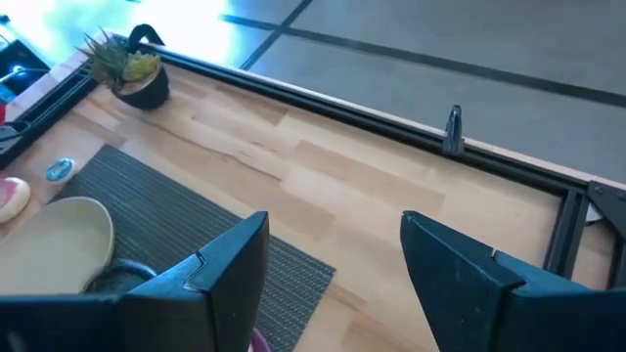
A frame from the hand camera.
1. Please find the distance between the black frame rail and the gripper's fingertips.
a) 158.8 centimetres b) 38.1 centimetres c) 98.7 centimetres d) 61.4 centimetres
b)
